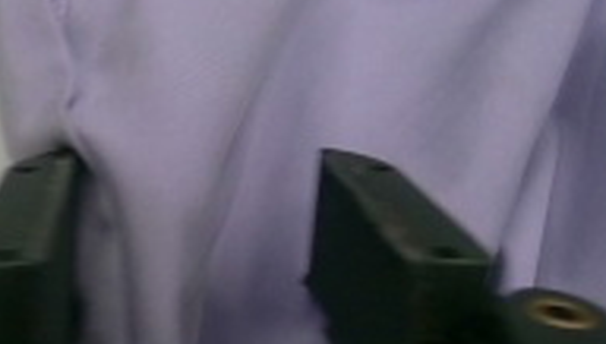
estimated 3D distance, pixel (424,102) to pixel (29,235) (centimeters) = 11.4
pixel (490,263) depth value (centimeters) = 8.1
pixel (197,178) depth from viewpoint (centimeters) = 11.3
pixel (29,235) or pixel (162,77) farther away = pixel (162,77)
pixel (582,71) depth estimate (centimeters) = 19.4
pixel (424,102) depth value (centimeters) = 17.3
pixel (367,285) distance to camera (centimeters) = 9.1
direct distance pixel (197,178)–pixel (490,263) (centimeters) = 5.0
